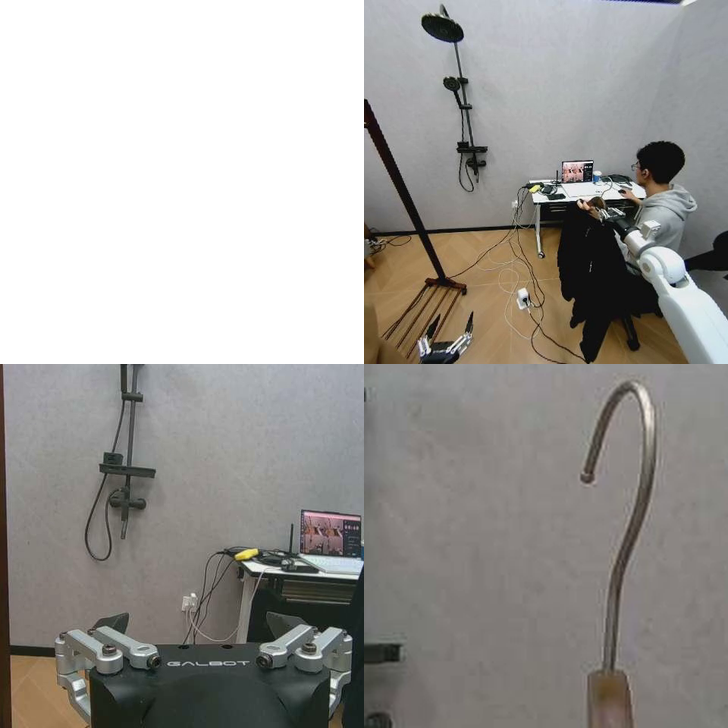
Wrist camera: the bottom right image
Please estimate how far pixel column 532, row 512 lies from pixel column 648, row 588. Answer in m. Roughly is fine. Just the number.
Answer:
0.3
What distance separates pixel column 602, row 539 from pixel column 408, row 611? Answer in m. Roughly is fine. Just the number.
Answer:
0.4
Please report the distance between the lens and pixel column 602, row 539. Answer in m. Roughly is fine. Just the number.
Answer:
1.4
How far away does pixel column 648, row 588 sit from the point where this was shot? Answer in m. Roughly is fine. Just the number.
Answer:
1.4
